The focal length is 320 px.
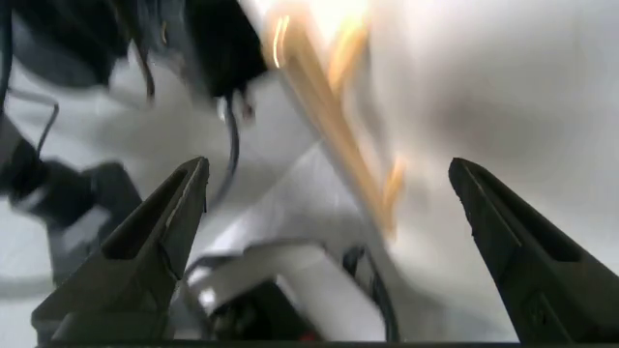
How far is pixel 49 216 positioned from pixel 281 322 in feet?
1.520

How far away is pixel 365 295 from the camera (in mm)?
678

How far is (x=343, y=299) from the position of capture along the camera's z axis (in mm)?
669

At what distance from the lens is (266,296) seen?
2.265 ft

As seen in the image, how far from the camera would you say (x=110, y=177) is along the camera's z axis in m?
0.591

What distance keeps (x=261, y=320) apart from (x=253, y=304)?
0.040 metres

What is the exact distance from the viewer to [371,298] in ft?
2.249

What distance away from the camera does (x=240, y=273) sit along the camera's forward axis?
737mm

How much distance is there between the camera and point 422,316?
2.105 feet

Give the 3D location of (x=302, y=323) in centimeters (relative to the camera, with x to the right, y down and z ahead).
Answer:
(-1.3, 30.9, 64.9)

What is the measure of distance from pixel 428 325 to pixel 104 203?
2.163 feet

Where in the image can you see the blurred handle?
(329, 126)

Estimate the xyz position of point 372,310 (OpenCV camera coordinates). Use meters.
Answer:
(0.133, 0.284, 0.652)

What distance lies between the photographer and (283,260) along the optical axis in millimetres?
740

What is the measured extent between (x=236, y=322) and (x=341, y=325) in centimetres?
22.1
